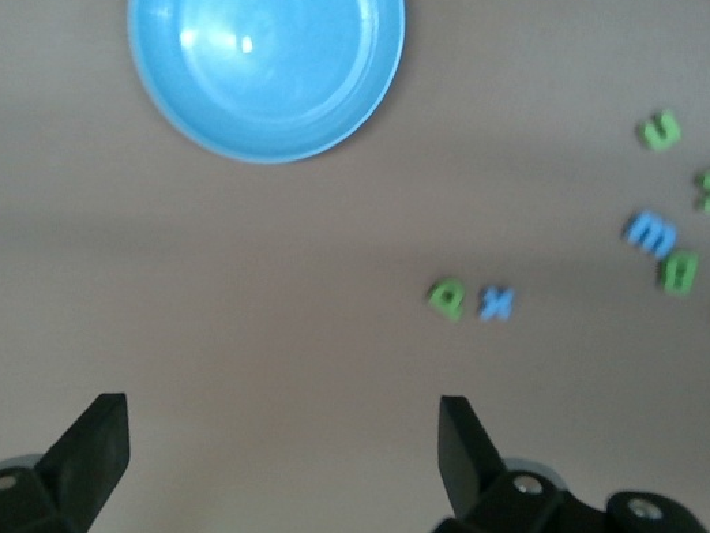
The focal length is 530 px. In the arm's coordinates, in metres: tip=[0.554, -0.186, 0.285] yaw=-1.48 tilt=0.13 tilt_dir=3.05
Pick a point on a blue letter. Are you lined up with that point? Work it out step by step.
Blue letter: pixel (649, 233)
Spot straight below the gripper: (311, 227)
Gap right in the image ≈ 0.277 m
Gap up in the image ≈ -0.009 m
Image right, in the arm's axes = (cos(yaw), sin(yaw)) = (cos(-1.48), sin(-1.48)) = (0.091, -0.996)
Image up, in the arm's axes = (-sin(yaw), cos(yaw)) = (0.996, 0.091)
Move = gap right × image right + gap up × image up = 0.277 × (0.091, -0.996) + (-0.009) × (0.996, 0.091) = (0.016, -0.277) m
New position = tip + move = (0.554, -0.186) + (0.016, -0.277) = (0.570, -0.463) m
Distance to move = √(0.016² + (-0.277)²) = 0.277 m
Lined up (within 0.02 m)? 0.277 ≥ 0.02, so no
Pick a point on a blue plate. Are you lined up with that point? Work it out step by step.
Blue plate: pixel (267, 8)
Spot straight below the gripper: (311, 227)
Gap right in the image ≈ -0.029 m
Gap up in the image ≈ 0.171 m
Image right, in the arm's axes = (cos(yaw), sin(yaw)) = (cos(-1.48), sin(-1.48)) = (0.091, -0.996)
Image up, in the arm's axes = (-sin(yaw), cos(yaw)) = (0.996, 0.091)
Move = gap right × image right + gap up × image up = -0.029 × (0.091, -0.996) + 0.171 × (0.996, 0.091) = (0.168, 0.044) m
New position = tip + move = (0.554, -0.186) + (0.168, 0.044) = (0.722, -0.142) m
Distance to move = √(0.168² + 0.044²) = 0.174 m
Lined up (within 0.02 m)? 0.174 ≥ 0.02, so no
